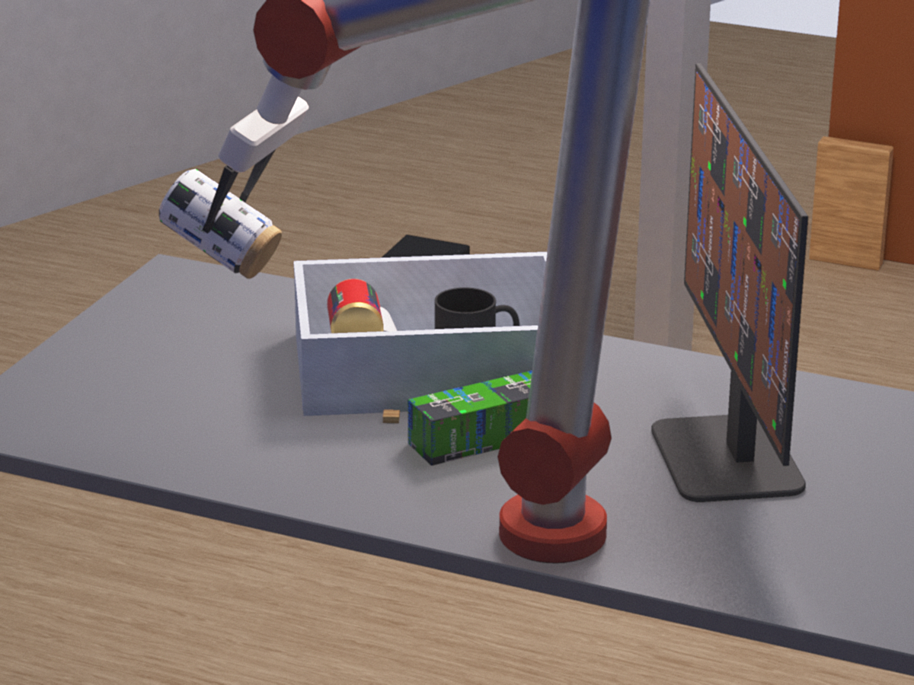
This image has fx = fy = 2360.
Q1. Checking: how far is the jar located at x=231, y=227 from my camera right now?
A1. Approximately 3.00 meters.

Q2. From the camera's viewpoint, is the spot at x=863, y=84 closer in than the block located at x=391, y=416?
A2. nope

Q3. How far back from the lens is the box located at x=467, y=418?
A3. About 3.15 meters.

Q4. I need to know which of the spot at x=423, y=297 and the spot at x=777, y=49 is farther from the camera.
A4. That's the spot at x=777, y=49.

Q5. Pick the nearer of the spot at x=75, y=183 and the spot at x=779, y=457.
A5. The spot at x=779, y=457, I think.

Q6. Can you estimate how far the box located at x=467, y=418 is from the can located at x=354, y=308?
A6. I get 0.24 meters.

